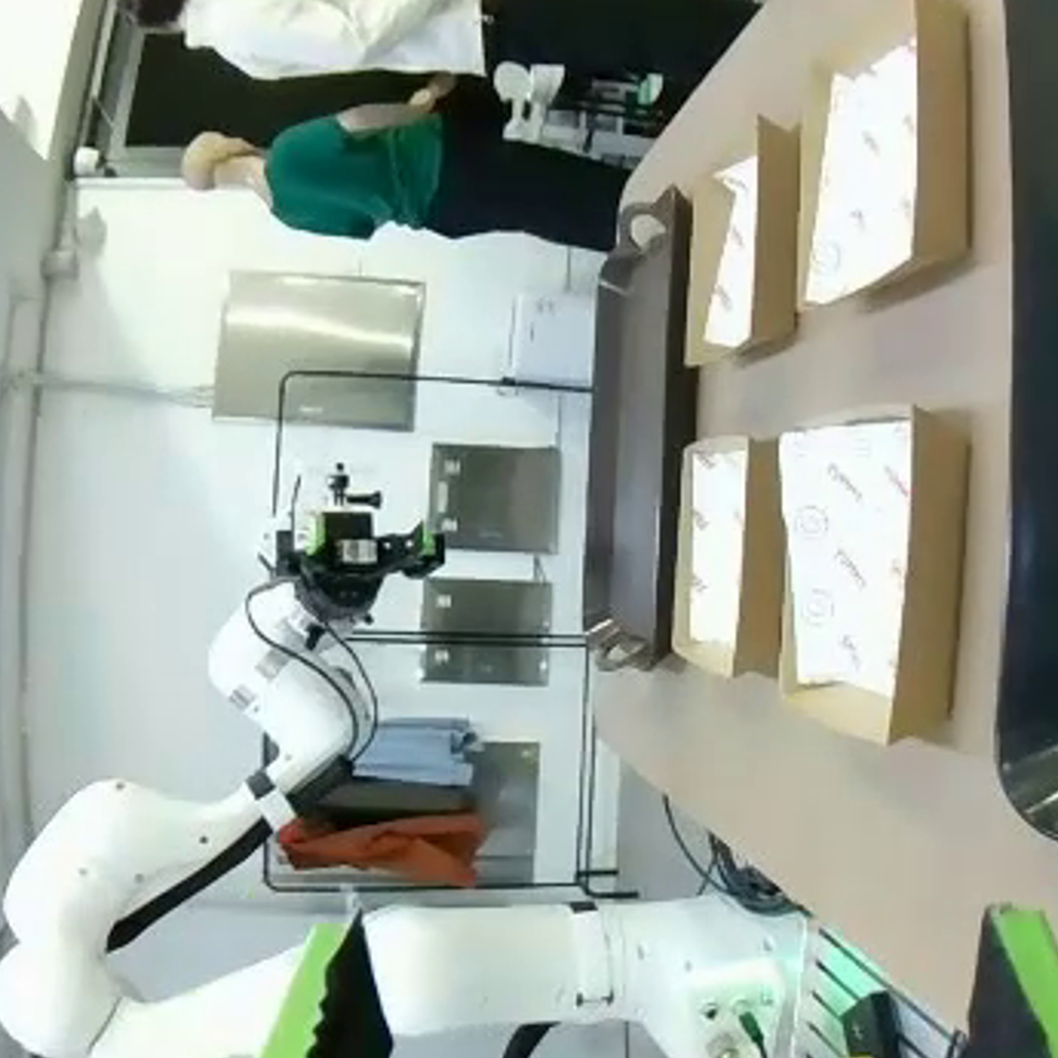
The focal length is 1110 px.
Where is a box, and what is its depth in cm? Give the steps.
Position in the image: (875, 605)
Edge pixels: (874, 412), (874, 740)
Apparent size = 740 - 412 = 328 px
Physical size ≈ 14.7 cm
Depth = focal length × physical size / apparent size = 1110 × 14.7 / 328 = 49.7 cm
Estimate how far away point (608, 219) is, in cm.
279.9
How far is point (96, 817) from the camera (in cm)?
95.9
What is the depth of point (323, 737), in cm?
104.6
